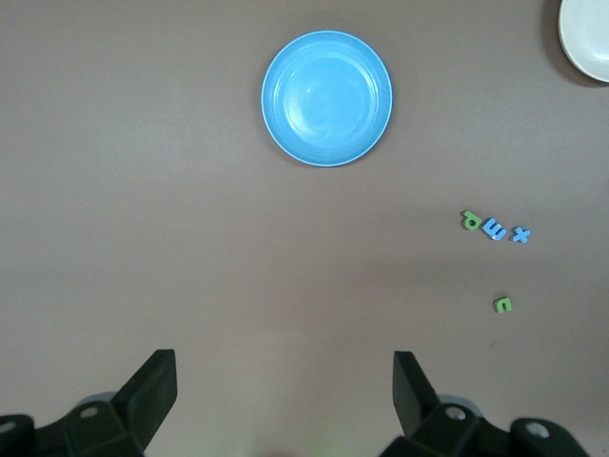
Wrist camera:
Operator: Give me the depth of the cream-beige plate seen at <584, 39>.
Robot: approx. 55.4 centimeters
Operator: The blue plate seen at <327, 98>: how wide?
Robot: approx. 20.1 centimeters
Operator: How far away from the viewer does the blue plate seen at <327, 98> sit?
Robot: approx. 57.9 centimeters
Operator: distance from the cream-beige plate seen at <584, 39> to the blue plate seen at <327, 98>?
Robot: approx. 39.6 centimeters
